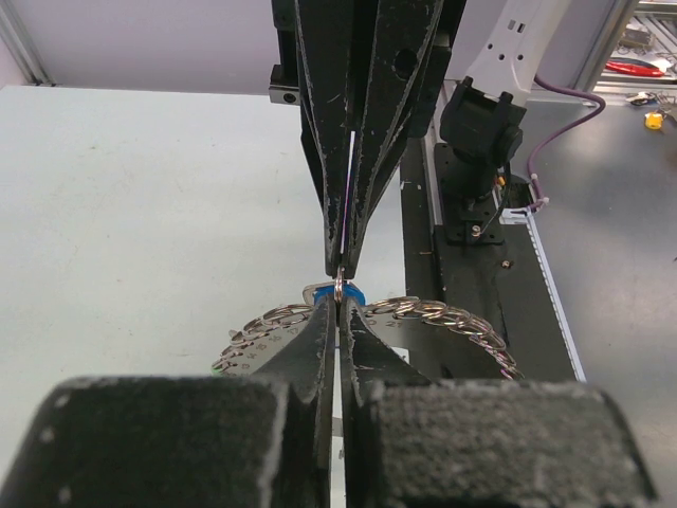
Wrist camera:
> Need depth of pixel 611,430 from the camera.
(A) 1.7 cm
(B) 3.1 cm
(B)
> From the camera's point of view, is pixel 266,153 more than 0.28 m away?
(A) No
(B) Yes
(B)
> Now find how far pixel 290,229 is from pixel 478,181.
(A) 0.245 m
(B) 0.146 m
(A)
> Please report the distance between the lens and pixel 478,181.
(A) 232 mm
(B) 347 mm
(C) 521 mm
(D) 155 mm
(C)
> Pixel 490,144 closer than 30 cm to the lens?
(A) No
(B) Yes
(A)
